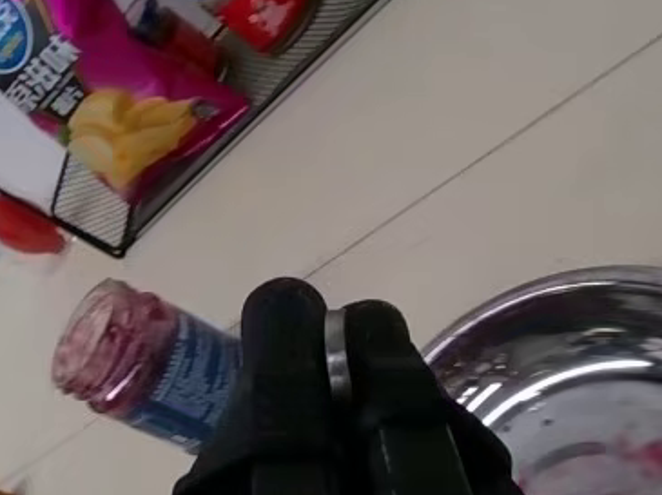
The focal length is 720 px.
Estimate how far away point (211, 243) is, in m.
0.451
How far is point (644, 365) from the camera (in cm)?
18.0
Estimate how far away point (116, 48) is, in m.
0.454
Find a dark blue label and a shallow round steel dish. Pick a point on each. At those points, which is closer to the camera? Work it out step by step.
Dark blue label: at (182, 410), depth ≈ 29.9 cm
Shallow round steel dish: at (659, 401), depth ≈ 17.7 cm
Compare the depths: 17.7 < 29.9
Answer: shallow round steel dish
